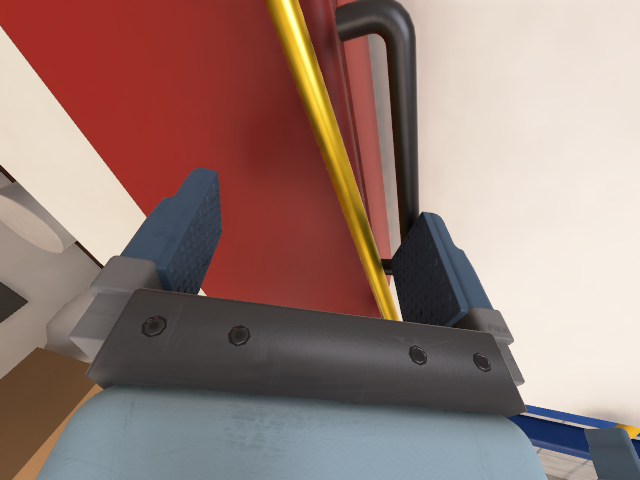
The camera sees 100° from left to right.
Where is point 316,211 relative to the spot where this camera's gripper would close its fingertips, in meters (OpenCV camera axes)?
(-0.001, -0.008, 0.026)

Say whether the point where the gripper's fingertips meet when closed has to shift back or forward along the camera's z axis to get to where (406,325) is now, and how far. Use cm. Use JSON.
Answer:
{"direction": "back", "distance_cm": 6.0}

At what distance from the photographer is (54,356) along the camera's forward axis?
1.353 m

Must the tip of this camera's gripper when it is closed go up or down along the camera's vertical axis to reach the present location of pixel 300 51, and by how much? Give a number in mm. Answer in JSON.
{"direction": "up", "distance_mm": 51}

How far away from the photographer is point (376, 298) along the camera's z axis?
15.4cm

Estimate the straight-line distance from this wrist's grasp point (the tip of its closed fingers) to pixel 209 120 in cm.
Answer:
7.8

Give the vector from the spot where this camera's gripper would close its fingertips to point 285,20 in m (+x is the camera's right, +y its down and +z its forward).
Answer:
(-0.009, -0.058, -0.051)

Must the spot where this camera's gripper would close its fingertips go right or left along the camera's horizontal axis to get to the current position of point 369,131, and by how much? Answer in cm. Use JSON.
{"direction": "right", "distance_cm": 3.2}

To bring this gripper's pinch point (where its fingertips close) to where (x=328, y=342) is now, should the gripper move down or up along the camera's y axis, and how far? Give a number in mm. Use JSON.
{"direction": "down", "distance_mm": 33}

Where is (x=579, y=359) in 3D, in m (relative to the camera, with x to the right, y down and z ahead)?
(0.267, 0.123, 0.276)

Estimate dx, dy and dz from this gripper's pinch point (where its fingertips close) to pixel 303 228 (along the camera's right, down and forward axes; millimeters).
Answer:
(-9, 1, 38)

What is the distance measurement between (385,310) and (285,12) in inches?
5.62

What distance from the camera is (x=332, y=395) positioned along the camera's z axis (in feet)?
0.182

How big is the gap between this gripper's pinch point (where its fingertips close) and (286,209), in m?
0.039

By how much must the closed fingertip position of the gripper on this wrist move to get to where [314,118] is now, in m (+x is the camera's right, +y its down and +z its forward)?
(0.000, -0.035, -0.034)

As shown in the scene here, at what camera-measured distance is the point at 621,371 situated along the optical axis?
26.8cm

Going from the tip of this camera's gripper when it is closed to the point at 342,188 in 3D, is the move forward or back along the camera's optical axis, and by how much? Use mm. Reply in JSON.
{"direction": "back", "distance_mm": 19}

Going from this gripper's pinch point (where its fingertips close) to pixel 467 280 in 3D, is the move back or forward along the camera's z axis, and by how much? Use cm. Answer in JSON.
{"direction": "back", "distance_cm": 3.4}
